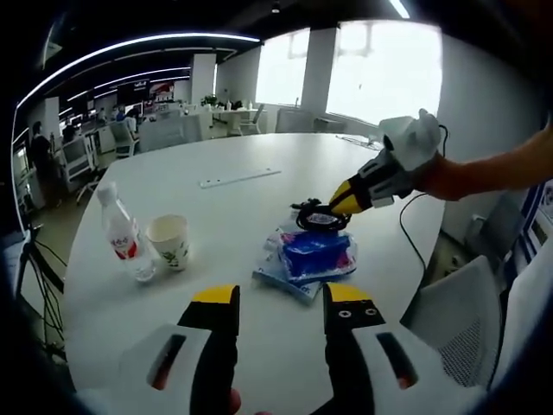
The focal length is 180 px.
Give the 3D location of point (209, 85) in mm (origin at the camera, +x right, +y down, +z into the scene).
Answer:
(-2364, -3942, 4624)

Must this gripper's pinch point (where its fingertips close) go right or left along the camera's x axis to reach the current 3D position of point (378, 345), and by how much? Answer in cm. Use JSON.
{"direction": "right", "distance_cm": 3.6}

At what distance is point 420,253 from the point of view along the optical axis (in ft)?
1.151

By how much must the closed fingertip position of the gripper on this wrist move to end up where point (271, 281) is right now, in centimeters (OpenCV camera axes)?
(-1.3, 6.5, 13.9)

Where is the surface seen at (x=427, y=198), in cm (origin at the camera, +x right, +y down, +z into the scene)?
(68.0, -3.7, 65.2)

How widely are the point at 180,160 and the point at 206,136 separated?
8.349ft

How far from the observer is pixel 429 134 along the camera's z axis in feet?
0.473

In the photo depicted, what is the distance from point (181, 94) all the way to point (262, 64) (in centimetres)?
294.1

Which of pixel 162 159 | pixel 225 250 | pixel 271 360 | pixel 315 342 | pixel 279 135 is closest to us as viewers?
pixel 271 360

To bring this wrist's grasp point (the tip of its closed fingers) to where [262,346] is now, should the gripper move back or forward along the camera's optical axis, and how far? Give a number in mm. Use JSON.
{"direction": "forward", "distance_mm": 63}

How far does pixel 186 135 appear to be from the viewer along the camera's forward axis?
100.8cm

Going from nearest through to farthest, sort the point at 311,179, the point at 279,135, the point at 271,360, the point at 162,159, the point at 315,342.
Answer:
the point at 271,360, the point at 315,342, the point at 311,179, the point at 162,159, the point at 279,135

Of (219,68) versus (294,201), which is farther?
(219,68)

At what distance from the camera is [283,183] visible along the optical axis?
1.934ft

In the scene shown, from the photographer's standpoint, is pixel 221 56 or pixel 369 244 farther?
pixel 221 56

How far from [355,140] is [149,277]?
5.843ft

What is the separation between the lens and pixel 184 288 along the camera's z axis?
24.3cm

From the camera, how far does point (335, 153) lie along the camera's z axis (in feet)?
3.308

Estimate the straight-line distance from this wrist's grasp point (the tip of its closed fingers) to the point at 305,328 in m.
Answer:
0.157

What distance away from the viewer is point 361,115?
231.1 cm

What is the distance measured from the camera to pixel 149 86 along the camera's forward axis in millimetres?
2004

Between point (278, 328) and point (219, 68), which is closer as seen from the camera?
point (278, 328)

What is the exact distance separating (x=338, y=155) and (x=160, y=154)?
0.992m

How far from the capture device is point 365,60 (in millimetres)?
1860

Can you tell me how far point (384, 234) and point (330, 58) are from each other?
3.201 meters

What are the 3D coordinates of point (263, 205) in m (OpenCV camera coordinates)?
(-0.047, -0.003, 0.471)

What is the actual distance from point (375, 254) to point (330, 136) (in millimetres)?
1406
